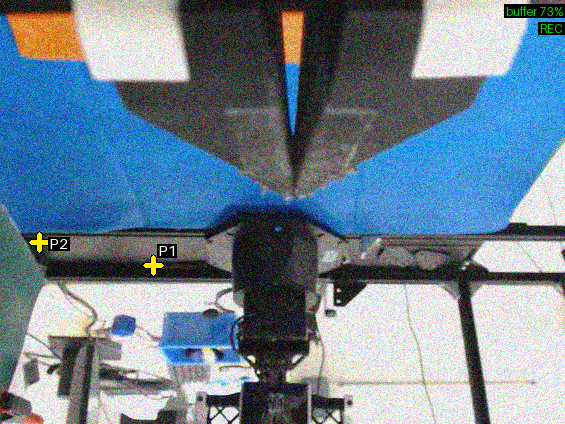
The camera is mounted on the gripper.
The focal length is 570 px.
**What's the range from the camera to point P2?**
726 millimeters.

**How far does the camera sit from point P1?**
790 millimeters.

